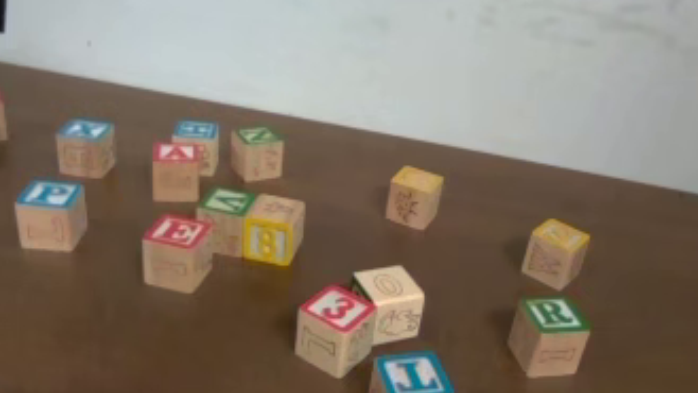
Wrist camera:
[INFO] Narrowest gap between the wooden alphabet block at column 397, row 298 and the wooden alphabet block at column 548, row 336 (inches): 2.0 inches
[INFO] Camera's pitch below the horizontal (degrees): 28°
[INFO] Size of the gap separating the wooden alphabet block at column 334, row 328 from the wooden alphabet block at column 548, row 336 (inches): 3.2 inches
